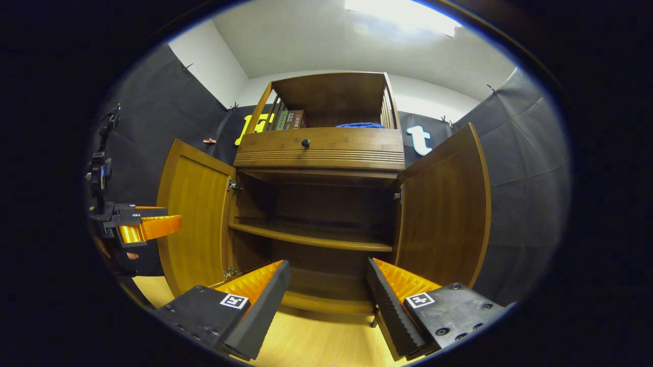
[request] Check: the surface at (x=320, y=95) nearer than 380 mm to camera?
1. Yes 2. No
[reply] 2
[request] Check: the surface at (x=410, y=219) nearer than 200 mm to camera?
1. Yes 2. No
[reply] 2
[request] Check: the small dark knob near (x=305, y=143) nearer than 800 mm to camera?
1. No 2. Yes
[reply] 2
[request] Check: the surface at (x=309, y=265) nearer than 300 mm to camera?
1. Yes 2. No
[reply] 2
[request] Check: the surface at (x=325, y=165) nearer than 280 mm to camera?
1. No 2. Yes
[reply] 1
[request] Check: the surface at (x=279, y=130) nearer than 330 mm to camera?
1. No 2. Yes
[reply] 1
